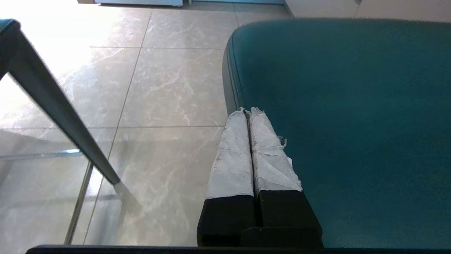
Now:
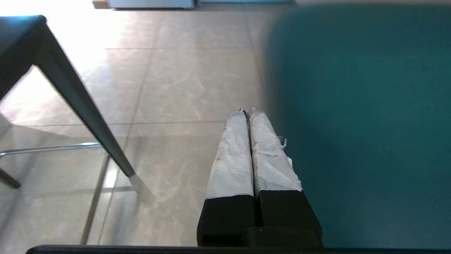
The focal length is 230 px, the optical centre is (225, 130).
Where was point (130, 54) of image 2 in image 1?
[116, 53]
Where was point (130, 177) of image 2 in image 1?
[115, 185]
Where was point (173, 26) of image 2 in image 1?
[162, 25]
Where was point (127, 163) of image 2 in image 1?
[111, 170]
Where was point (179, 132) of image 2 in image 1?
[167, 137]
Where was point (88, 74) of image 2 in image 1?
[72, 73]
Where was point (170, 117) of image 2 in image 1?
[157, 121]
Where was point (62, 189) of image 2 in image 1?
[41, 198]
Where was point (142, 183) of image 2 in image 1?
[128, 191]
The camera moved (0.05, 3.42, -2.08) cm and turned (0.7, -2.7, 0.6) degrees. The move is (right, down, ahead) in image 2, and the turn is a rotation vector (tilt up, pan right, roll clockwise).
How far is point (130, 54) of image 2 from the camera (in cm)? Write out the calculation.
Match in image 1: (116, 53)
Lens distortion: small
Corrected for the turn = (116, 53) rotated by (-0.7, 2.7, -0.6) degrees = (129, 59)
Shift in y = 59 − 54 = 5 px, too small to triangulate
Estimated depth ≈ 133.4 cm
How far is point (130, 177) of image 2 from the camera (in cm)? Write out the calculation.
Match in image 1: (115, 185)
Lens distortion: small
Corrected for the turn = (115, 185) rotated by (-0.7, 2.7, -0.6) degrees = (128, 188)
Shift in y = 188 − 177 = 11 px
Pixels from centre = 188 − 130 = 58 px
Depth = (focal length × move down − pixels from centre × move ahead) ÷ shift = (230 × 3.42 − 58 × (-2.08)) ÷ 11 = (786.6 − (-120.64)) ÷ 11 = 907.24 ÷ 11 = 82.5 cm
